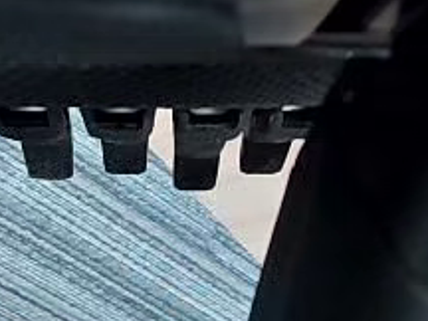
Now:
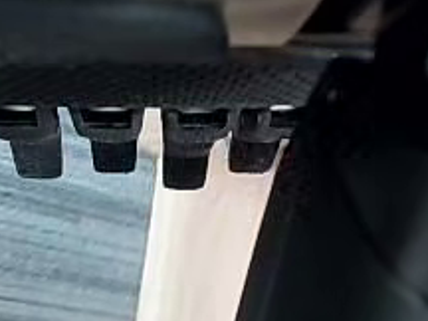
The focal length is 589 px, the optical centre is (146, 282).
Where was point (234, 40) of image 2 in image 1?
on the gripper
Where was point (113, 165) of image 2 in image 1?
on the gripper
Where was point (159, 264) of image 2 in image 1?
out of view
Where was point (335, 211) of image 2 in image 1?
on the gripper
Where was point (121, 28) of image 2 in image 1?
on the gripper
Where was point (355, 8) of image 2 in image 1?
on the gripper
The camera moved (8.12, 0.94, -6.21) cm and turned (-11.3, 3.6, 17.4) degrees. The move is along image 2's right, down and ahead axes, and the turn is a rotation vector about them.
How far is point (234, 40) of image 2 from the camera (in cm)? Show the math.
Match in image 1: it moves with the camera, so can't triangulate
Estimated depth: about 5.4 cm
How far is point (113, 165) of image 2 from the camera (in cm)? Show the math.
Match in image 1: it moves with the camera, so can't triangulate
Estimated depth: about 17.1 cm
